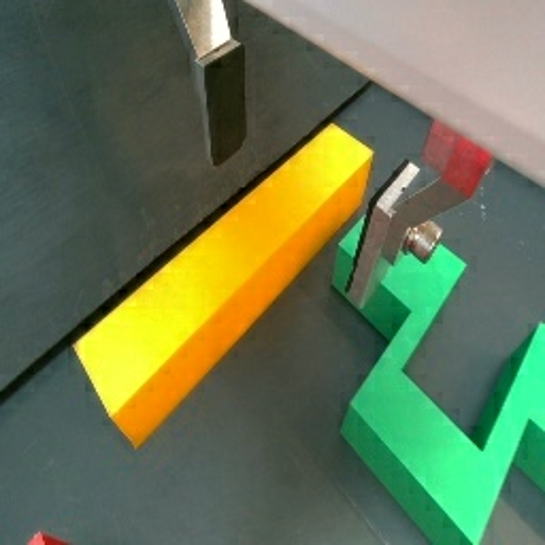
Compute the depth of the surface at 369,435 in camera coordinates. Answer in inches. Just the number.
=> 6.0
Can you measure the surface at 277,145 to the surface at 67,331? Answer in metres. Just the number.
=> 0.180
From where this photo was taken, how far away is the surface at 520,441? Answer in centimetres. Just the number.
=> 16.0
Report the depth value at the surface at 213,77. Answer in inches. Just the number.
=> 5.1
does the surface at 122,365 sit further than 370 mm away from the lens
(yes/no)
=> No.
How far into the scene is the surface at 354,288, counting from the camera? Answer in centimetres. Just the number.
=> 13.5
